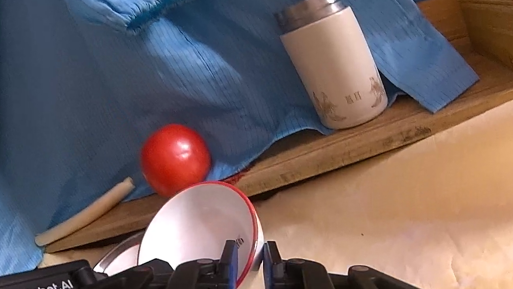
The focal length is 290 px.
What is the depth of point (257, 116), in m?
0.295
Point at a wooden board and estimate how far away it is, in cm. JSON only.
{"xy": [461, 16], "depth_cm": 21.0}
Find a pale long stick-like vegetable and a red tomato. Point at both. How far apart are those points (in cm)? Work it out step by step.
Pale long stick-like vegetable: pixel (121, 190), depth ≈ 36.4 cm
Red tomato: pixel (176, 156), depth ≈ 26.5 cm
Offset in the image plane ≈ 11.0 cm
Depth offset = 36.4 - 26.5 = 9.9 cm
Straight-line distance = √(offset in the image plane² + depth offset²) = √(11.0² + 9.9²) = 14.8 cm
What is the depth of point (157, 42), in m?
0.248
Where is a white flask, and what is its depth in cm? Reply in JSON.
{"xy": [325, 43], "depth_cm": 20.2}
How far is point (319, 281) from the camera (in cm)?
8.2
